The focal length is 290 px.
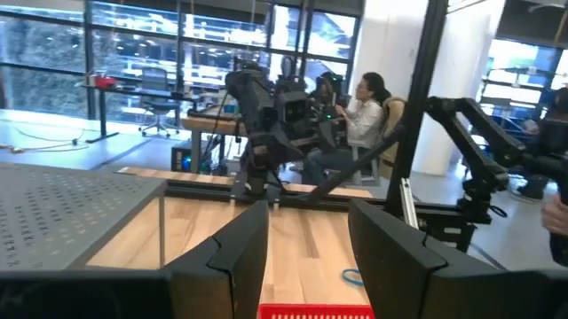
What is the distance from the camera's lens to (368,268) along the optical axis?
8.8cm

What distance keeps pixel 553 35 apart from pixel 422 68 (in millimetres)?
5165

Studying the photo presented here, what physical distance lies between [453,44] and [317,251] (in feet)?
13.63

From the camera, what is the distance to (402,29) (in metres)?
4.05

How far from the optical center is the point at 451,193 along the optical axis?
3403mm

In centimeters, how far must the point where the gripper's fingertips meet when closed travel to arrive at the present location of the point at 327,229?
55.6

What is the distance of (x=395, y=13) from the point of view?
158.34 inches

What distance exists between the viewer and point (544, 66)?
4087mm

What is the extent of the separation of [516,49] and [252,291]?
18.072ft

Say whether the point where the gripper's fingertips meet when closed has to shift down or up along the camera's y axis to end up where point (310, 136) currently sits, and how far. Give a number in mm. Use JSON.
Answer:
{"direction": "up", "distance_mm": 67}

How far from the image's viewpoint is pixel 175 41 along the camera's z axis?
403.5cm

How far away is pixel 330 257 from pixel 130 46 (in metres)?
4.59

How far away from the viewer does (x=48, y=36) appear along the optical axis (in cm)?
403.4

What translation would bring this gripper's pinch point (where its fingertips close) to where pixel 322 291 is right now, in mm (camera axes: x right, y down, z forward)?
(46, 181, 331)

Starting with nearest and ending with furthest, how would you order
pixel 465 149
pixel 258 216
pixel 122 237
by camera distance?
pixel 258 216 → pixel 122 237 → pixel 465 149

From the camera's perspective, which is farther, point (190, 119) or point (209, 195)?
point (190, 119)

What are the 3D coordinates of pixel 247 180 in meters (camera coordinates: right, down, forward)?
(-0.099, 0.046, 0.736)

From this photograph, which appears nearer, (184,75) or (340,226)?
(340,226)

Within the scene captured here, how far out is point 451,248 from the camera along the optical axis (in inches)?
2.66

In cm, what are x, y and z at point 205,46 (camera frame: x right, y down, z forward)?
(-113.3, -163.4, 403.5)

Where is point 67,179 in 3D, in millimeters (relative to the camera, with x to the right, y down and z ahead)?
(-273, 21, 355)

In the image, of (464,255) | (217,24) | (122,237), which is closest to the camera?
(464,255)

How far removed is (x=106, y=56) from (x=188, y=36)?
4.058ft

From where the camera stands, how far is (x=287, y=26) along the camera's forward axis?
3.98 meters

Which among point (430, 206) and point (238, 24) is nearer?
point (430, 206)

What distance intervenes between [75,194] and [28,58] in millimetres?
5339

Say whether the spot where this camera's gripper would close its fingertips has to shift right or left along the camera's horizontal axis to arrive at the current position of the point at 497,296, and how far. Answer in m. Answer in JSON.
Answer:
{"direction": "right", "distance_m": 0.021}
